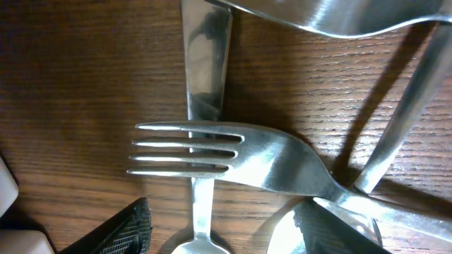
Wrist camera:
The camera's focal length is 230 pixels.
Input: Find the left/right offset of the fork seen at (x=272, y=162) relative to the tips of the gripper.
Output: right: 1.7 cm
